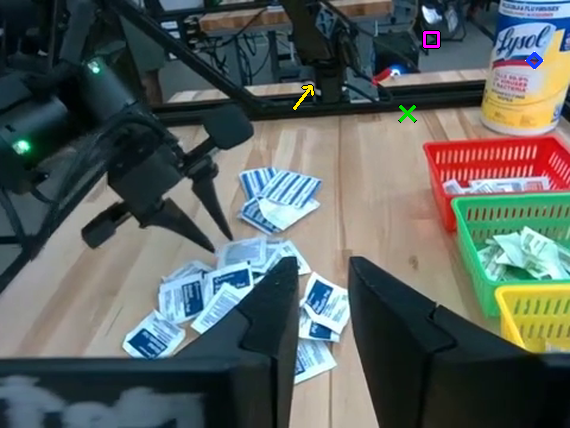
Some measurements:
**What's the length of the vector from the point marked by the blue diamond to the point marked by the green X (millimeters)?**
About 212 mm

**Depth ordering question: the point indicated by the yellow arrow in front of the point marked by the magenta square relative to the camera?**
Yes

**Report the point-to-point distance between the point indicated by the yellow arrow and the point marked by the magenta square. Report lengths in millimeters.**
About 3238 mm

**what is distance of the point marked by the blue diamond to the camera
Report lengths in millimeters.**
About 488 mm

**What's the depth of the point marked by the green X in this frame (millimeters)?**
About 666 mm

